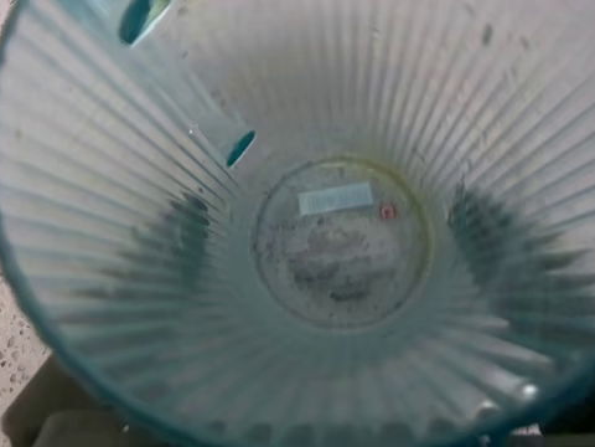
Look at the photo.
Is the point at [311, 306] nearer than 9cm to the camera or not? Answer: no
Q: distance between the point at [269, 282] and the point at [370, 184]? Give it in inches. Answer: 2.2in
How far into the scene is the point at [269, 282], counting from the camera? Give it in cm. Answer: 15.4cm
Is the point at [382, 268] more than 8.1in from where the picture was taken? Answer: no
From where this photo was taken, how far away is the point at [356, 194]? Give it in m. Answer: 0.158m
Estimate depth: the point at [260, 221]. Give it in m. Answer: 0.159m
